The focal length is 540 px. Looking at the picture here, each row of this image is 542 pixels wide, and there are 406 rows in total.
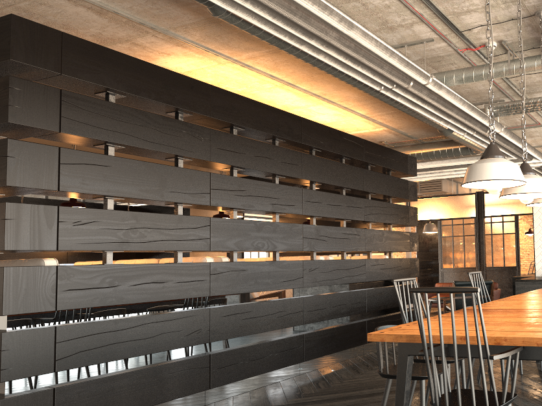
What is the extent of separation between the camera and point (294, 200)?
5901 mm

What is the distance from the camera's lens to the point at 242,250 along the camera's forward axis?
530 cm

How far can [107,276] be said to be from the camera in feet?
14.3

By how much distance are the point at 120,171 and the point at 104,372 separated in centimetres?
142

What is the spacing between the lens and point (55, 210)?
4153 millimetres

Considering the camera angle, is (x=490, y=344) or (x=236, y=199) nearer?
(x=490, y=344)

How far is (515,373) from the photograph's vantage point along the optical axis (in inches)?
93.4

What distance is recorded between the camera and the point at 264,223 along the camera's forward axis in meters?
5.55

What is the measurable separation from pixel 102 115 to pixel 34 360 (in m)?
1.67

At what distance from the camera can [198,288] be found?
4.91 meters

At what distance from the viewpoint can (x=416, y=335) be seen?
2571 mm

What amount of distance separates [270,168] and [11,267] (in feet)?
7.81

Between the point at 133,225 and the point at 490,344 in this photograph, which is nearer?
the point at 490,344

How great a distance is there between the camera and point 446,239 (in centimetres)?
1351

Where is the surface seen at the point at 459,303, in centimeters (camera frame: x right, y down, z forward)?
(306, 171, 869)

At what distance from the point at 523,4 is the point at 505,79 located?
1738 mm

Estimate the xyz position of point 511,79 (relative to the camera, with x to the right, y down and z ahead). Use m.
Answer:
(2.49, -1.36, 5.44)

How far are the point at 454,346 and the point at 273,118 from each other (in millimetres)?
3844

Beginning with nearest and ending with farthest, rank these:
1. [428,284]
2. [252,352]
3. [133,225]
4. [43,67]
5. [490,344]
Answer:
[490,344] → [43,67] → [133,225] → [252,352] → [428,284]

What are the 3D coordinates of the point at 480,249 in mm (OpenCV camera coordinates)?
(4666, 1074, 11817)

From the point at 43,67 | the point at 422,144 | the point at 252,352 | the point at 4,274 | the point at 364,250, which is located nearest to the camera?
the point at 4,274

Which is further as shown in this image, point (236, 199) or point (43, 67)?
point (236, 199)

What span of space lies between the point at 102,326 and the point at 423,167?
594 cm
